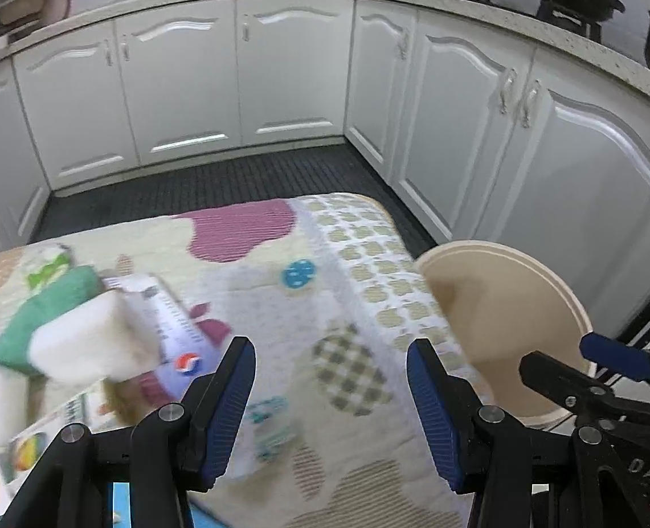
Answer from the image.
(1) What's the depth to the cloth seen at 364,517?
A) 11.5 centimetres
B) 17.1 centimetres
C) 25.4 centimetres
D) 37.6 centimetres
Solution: B
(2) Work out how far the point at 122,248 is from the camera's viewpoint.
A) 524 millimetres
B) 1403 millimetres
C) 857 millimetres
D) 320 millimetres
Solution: D
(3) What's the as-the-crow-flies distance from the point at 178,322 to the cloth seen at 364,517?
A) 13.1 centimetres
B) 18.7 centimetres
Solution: B
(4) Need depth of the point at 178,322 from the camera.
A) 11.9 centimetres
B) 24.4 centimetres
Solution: B
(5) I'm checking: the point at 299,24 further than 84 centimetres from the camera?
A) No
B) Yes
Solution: B
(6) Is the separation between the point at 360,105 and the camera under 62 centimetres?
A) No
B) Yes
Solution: A
